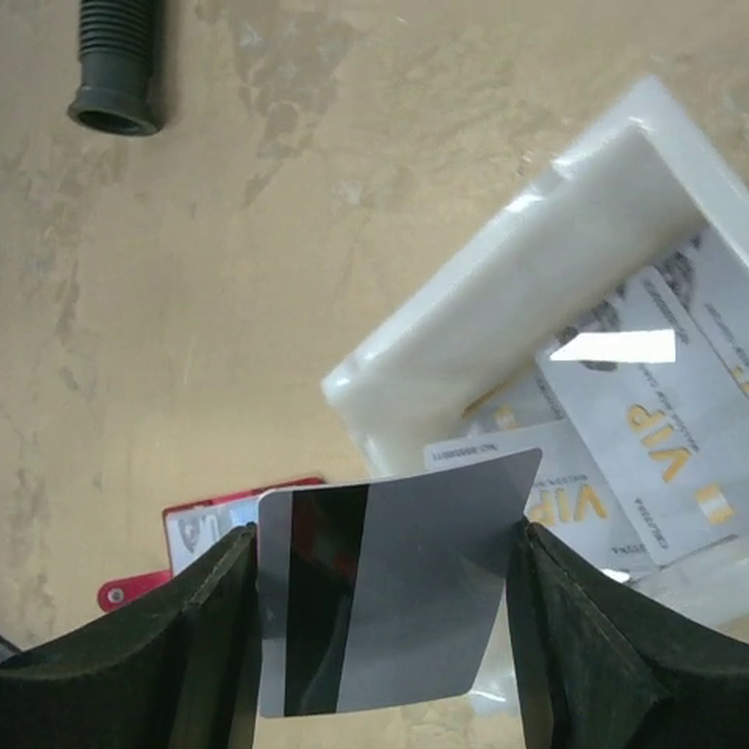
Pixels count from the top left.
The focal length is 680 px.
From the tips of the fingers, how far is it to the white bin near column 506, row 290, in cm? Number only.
9.0
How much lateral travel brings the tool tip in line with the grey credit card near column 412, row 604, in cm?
right: 0.4
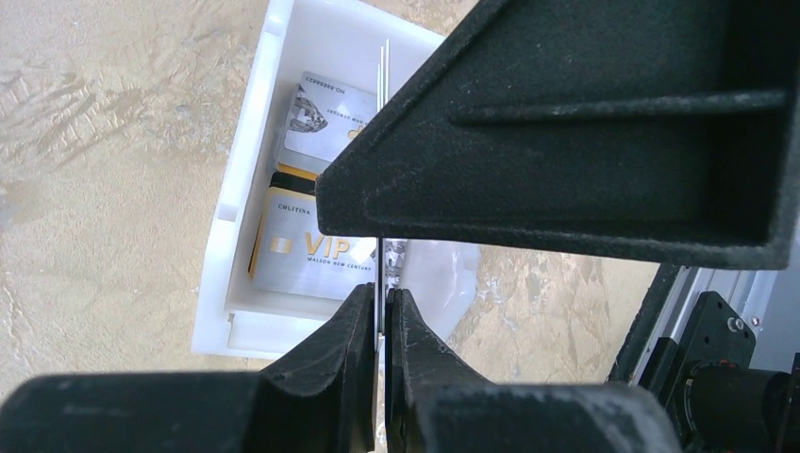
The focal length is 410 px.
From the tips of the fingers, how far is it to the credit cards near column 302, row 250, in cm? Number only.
9.9
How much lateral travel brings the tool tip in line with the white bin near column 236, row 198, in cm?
left: 6.0
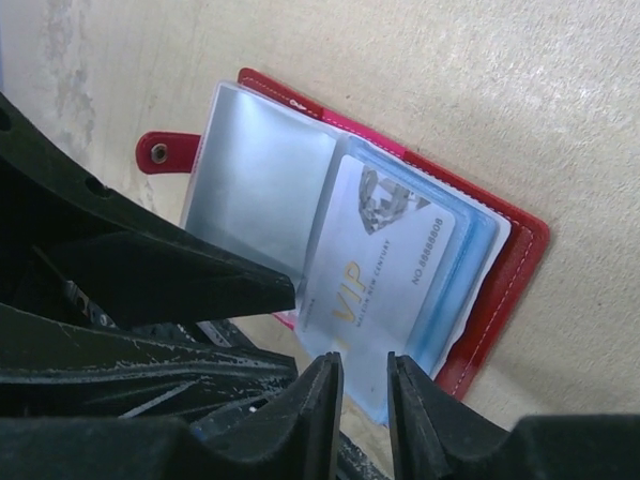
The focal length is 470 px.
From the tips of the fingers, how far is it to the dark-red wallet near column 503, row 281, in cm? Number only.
4.9
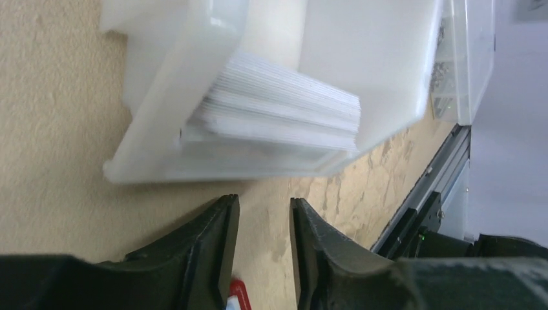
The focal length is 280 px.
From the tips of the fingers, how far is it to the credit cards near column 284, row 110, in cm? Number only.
6.4
